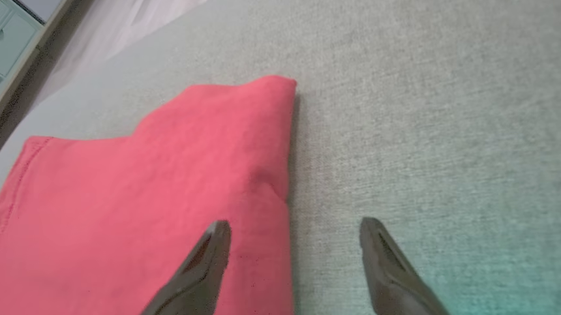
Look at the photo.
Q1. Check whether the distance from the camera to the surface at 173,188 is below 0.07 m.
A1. no

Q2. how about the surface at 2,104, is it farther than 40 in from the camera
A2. yes

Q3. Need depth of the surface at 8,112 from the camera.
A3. approx. 2069 mm

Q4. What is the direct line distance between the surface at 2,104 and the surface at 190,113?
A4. approx. 2304 mm

